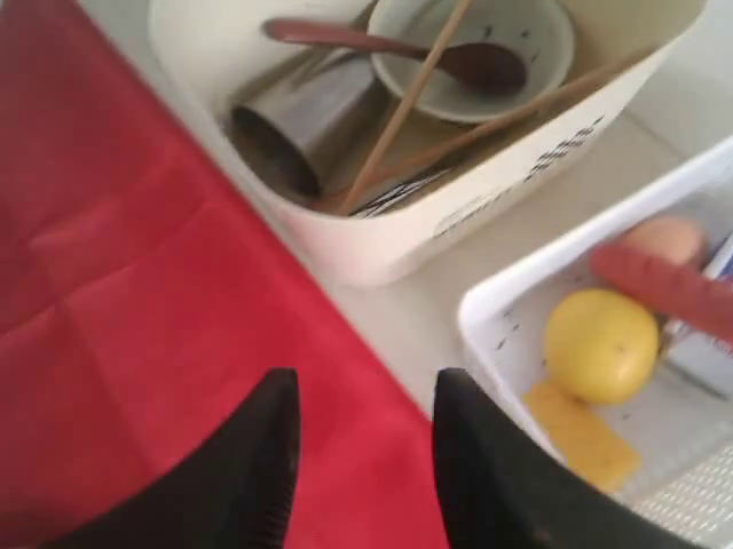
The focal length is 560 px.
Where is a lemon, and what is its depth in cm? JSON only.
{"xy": [601, 337], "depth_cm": 29.1}
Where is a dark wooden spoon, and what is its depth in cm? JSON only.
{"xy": [487, 68], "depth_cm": 38.2}
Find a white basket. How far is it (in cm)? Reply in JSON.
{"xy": [678, 428], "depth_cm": 32.3}
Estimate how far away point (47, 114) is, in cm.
41.2
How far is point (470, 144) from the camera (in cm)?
34.5
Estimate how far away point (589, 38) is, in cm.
35.3
